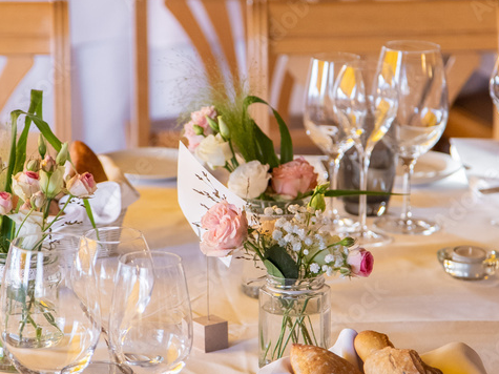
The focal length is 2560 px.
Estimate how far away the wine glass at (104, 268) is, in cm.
240.7
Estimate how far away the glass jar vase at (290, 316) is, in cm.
257.0
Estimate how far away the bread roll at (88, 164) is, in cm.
291.4
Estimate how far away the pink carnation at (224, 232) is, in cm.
254.9
